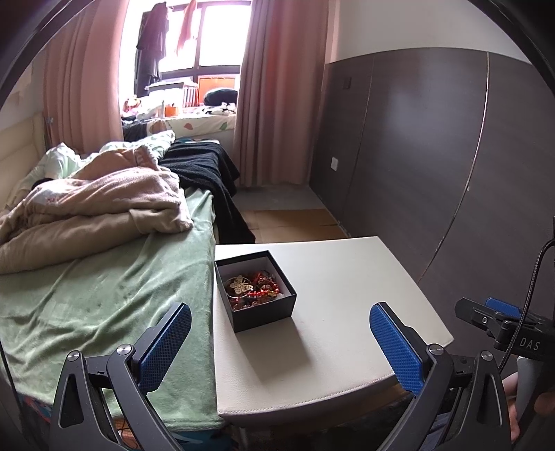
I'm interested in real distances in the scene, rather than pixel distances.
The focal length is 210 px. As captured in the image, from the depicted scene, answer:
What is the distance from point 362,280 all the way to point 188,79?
275.7 cm

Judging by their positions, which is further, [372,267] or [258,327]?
[372,267]

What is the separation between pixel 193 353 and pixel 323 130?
173.0 centimetres

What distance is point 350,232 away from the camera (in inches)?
51.98

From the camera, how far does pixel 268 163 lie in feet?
5.591

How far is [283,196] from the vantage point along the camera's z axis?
5.820 ft

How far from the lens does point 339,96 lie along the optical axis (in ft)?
4.017

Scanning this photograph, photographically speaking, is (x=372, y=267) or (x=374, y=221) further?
(x=374, y=221)

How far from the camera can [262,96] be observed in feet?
4.314

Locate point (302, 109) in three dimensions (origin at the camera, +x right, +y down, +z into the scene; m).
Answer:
(0.187, -1.035, 1.440)

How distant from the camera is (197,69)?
178.6 cm

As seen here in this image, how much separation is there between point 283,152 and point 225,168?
66.4 centimetres

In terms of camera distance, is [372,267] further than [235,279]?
Yes

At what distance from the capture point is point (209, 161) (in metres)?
0.989

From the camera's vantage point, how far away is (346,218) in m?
1.362

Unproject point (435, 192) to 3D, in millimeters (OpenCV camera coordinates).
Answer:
(613, -192, 655)

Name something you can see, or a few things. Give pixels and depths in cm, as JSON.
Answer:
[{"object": "black throw", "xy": [205, 170], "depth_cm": 78.8}, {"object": "black open box", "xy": [256, 289], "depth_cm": 36.3}, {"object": "green sheet", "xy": [103, 295], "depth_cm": 31.2}, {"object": "beige blanket", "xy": [97, 207], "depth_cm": 41.3}, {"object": "white table", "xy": [347, 312], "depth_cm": 36.2}, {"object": "dark wardrobe wall", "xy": [433, 156], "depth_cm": 63.4}]

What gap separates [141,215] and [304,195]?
150.7 cm
